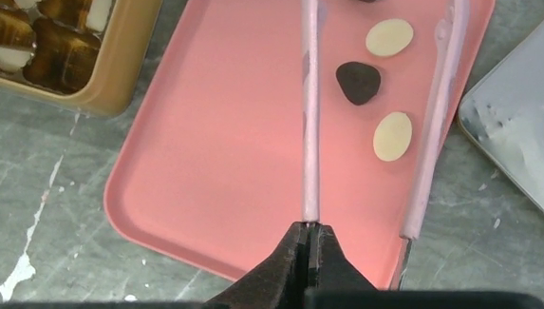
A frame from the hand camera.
The camera is separated from the flat pink plastic tray at x=224, y=145 by thirty-three centimetres.
The distance separating point x=511, y=18 and the flat pink plastic tray at x=224, y=145 is roughly twenty-six centimetres.
Measured from the camera, point x=50, y=284 is thirty-two centimetres away.
Point x=114, y=151 lies at a distance from point x=381, y=137 of about twenty centimetres.
Measured from the camera, point x=152, y=18 is thirty-three centimetres away.
The depth of point x=381, y=137 is thirty-one centimetres.
